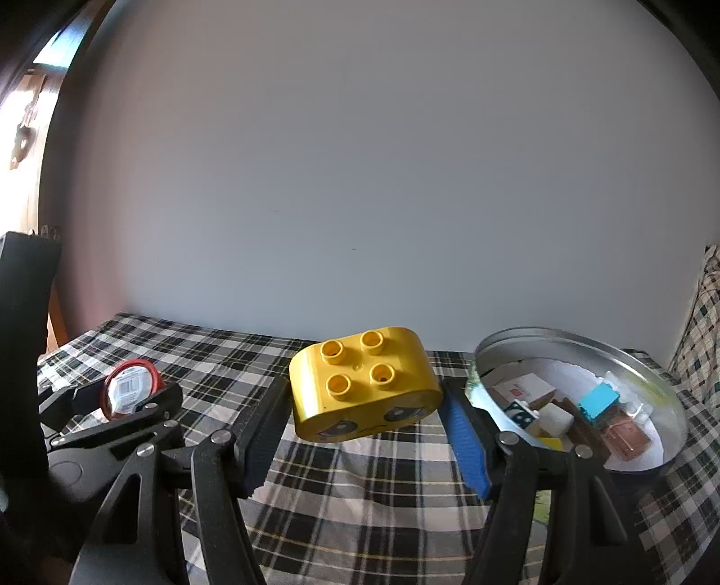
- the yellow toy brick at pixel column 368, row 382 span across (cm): 4.8
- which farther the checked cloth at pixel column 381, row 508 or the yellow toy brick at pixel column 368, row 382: checked cloth
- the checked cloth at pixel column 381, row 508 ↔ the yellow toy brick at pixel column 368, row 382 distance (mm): 134
